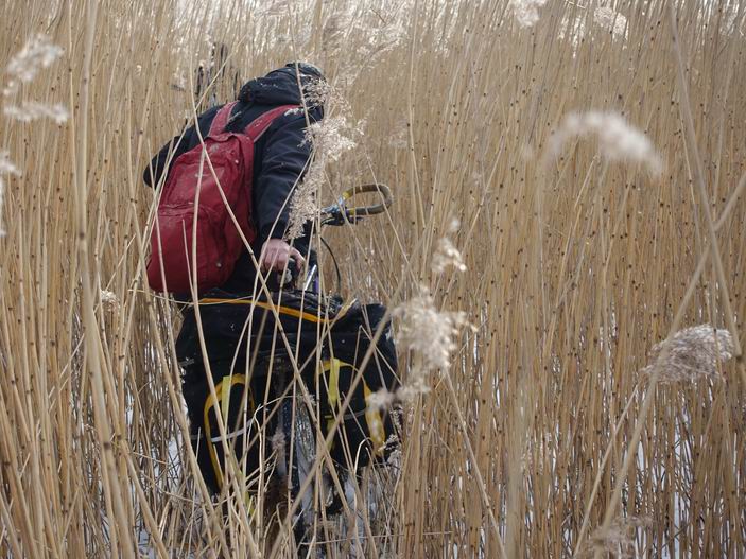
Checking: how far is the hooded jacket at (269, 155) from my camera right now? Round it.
3.1 m
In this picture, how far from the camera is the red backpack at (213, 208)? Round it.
3.0 m
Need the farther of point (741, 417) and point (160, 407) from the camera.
point (160, 407)
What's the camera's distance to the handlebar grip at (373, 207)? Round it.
3.0 m
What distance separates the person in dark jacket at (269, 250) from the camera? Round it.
3.0 m
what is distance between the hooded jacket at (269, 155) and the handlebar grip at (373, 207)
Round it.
0.3 m
